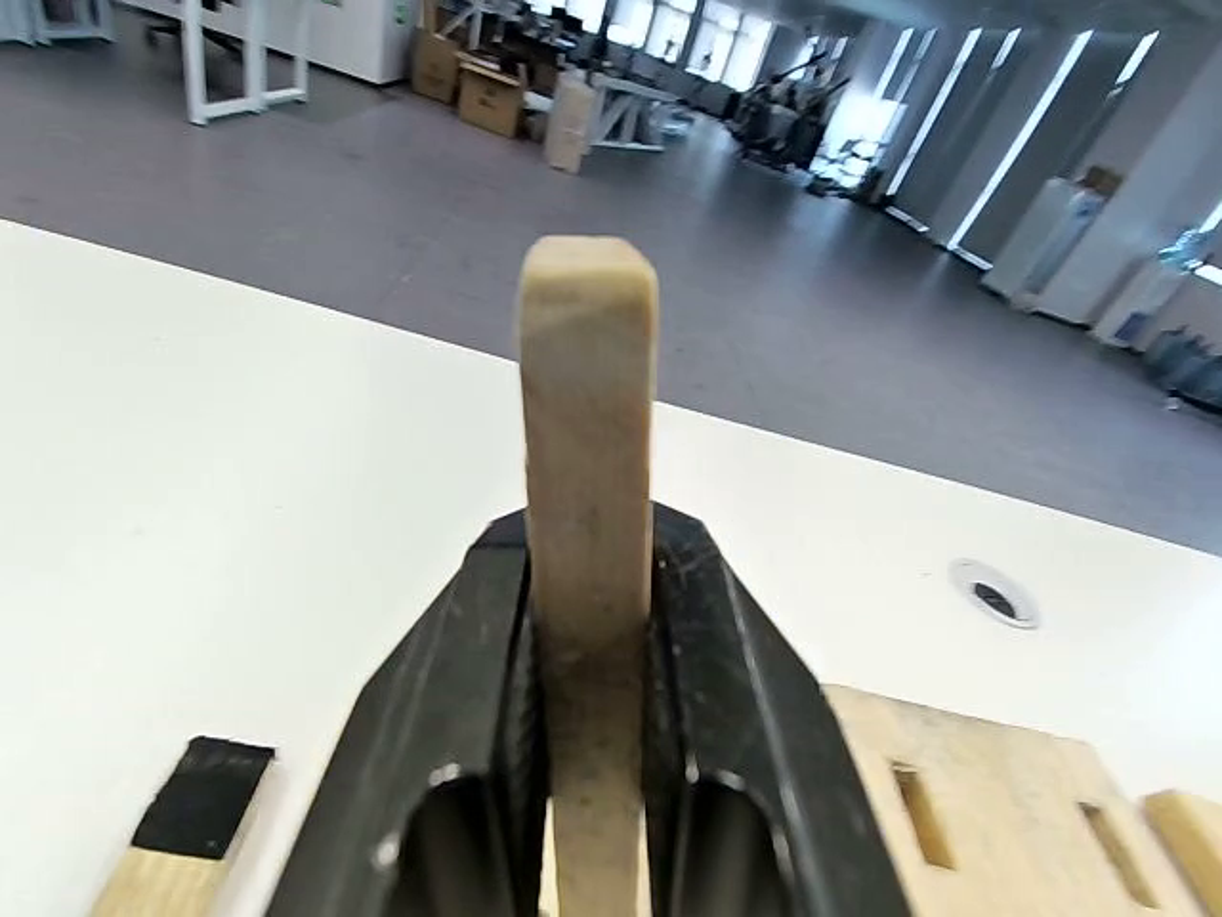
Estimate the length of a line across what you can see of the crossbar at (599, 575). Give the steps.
Real size ~ 1.3 cm
Edges: (531, 575), (650, 575)
Size in the image = 650 - 531 = 119 px
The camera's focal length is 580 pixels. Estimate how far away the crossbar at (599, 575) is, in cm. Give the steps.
Depth = focal length * real size / size in the image = 580 * 1.3 / 119 = 6.3 cm
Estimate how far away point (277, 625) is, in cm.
22.5
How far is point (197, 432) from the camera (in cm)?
28.7
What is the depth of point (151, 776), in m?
0.176
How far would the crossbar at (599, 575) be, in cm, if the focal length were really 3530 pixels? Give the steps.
Depth = focal length * real size / size in the image = 3530 * 1.3 / 119 = 38.6 cm
